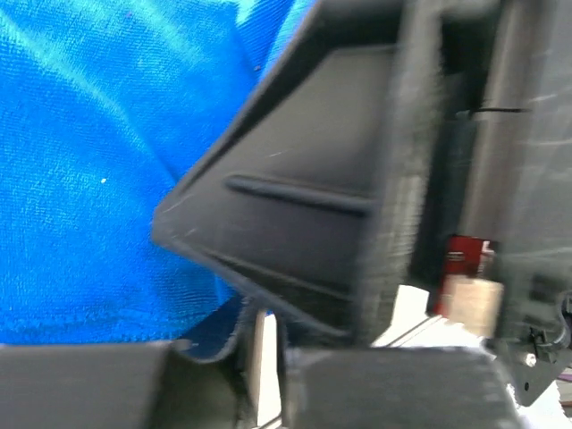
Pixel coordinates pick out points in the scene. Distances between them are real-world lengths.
The distance separating the spot at pixel (29, 206) and the spot at pixel (65, 202) is roughly 1 centimetre.
The image puts the spot at pixel (180, 252) at a depth of 10 centimetres.
From the spot at pixel (124, 303) to the spot at pixel (106, 206) it is 4 centimetres.
A straight line from the spot at pixel (180, 252) to the spot at pixel (400, 36) would be 8 centimetres long.
The range from the camera to the spot at pixel (65, 202) is 12 centimetres.
In camera coordinates, the spot at pixel (29, 206) has a depth of 11 centimetres.
